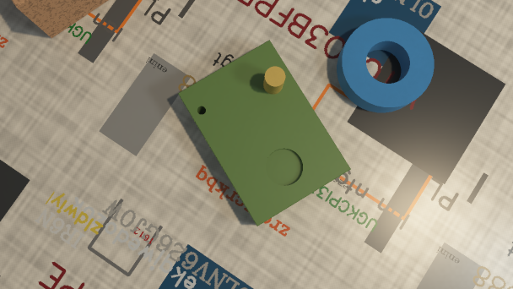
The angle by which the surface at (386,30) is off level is 0 deg.
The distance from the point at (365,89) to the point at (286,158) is 7.7 cm.
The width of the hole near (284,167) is 2.6 cm.
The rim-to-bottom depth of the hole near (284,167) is 0.3 cm.
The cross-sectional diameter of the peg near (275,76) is 1.4 cm.
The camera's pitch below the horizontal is 82 deg.
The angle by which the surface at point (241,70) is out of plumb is 90 deg.
